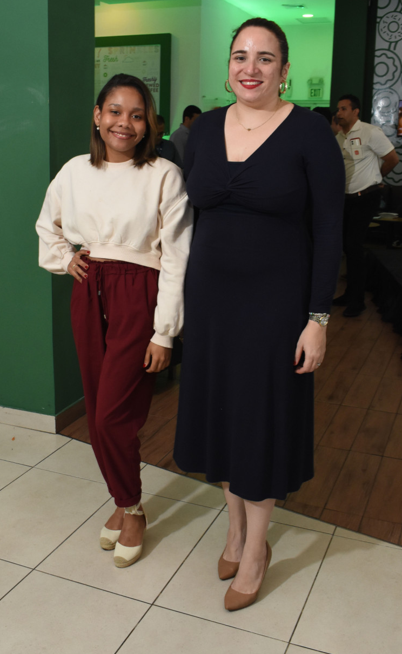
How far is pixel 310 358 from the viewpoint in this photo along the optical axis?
1.76m

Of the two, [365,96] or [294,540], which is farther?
[365,96]

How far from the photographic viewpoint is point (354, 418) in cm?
341

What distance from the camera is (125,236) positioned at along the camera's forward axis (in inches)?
76.5

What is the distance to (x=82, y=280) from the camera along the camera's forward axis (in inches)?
80.1

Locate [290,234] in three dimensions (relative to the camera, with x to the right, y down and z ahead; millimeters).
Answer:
(240, -248, 1723)

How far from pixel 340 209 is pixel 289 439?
66 cm

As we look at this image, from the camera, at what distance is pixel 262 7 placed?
954 centimetres

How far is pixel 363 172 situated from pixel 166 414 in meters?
2.91

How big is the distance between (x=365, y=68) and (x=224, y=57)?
6.72 ft

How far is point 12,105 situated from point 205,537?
6.60 feet

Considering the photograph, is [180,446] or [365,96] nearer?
[180,446]

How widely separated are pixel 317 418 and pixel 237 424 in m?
1.66

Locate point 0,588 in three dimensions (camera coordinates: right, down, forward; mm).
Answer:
(-632, 827, 2030)

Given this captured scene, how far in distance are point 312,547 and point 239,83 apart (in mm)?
1574

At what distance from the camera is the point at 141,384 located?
209 cm

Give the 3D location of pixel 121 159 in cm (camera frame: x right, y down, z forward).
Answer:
(-24, -51, 197)

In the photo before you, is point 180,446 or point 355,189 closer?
point 180,446

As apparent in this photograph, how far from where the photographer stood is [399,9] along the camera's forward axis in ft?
27.5

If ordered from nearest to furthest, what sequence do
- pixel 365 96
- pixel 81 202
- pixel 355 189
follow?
pixel 81 202 → pixel 355 189 → pixel 365 96

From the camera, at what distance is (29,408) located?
316cm

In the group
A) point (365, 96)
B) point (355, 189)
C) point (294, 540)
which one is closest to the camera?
point (294, 540)

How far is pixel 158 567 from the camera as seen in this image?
2.16 meters
